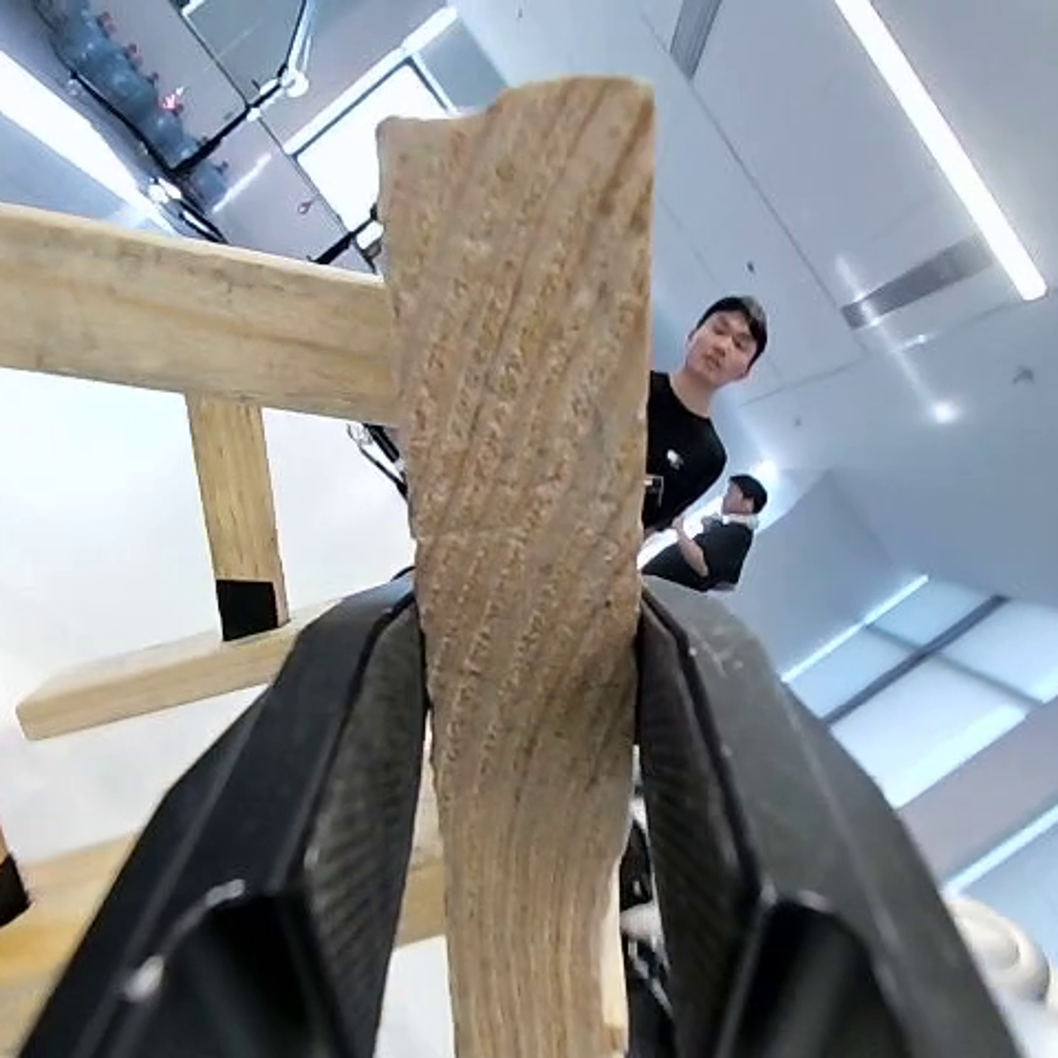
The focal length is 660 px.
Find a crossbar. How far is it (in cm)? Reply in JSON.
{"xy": [109, 300], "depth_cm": 10.0}
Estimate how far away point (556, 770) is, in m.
0.09
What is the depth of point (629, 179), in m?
0.07
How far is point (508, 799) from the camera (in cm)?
9.2
